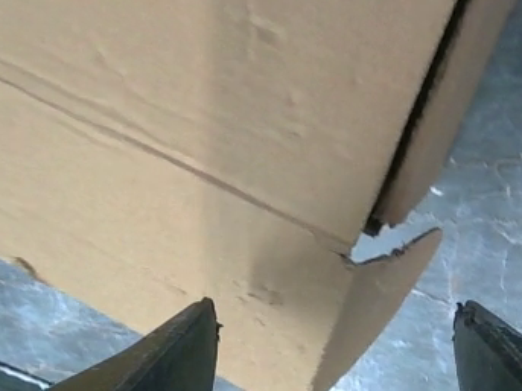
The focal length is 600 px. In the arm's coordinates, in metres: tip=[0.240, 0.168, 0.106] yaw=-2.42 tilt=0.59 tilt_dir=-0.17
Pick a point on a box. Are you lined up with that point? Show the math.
Box: at (160, 95)
Where the gripper would land: (340, 308)
Offset right in the image ≈ -0.050 m
Offset up in the image ≈ 0.051 m
Image right, in the arm's axes = (cos(yaw), sin(yaw)) = (cos(-2.42), sin(-2.42)) = (-0.751, -0.661)
Image up, in the arm's axes = (-sin(yaw), cos(yaw)) = (0.661, -0.751)
Move = offset right × image right + offset up × image up = -0.050 × (-0.751, -0.661) + 0.051 × (0.661, -0.751) = (0.071, -0.005) m
New position = tip + move = (0.240, 0.168) + (0.071, -0.005) = (0.311, 0.163) m
Distance to move = √(0.071² + (-0.005)²) = 0.071 m
Lined up (within 0.02 m)? 0.071 ≥ 0.02, so no
